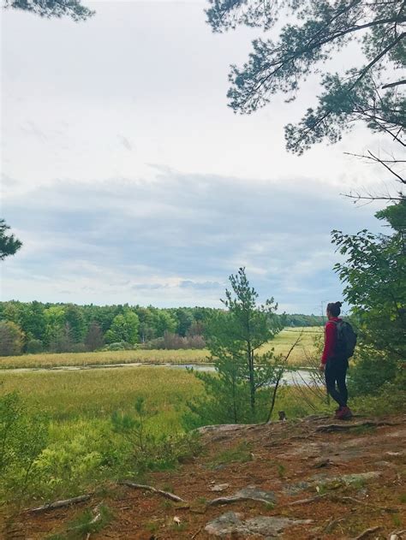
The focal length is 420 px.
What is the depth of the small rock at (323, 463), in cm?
514.1
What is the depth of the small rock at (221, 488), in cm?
480.5
